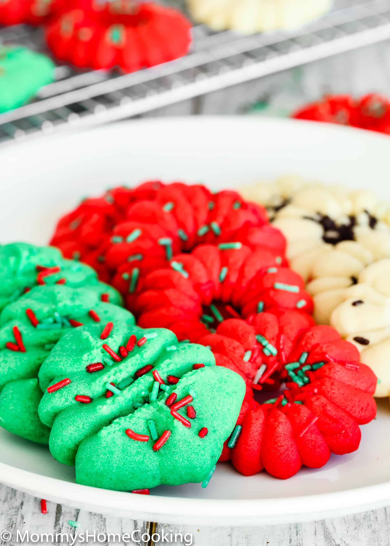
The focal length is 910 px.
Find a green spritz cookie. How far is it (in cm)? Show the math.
Pixel: (136, 407)
Endpoints: (41, 389), (235, 423)
Size in the image = sqrt((235 - 41)^2 + (423 - 389)^2) = 197 px
True size: about 4.0 cm
Distance = focal length * true size / size in the image = 910 * 4.0 / 197 = 18.5 cm
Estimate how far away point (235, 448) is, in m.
0.195
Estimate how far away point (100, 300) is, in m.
0.219
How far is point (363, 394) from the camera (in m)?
0.201
